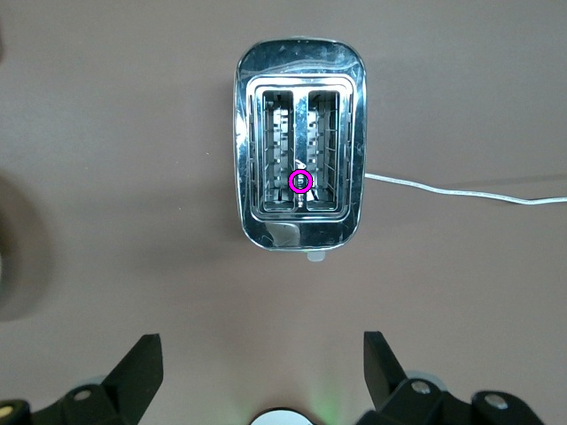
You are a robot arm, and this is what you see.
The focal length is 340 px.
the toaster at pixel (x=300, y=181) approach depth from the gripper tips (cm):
26
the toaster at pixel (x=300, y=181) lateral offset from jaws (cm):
3 right
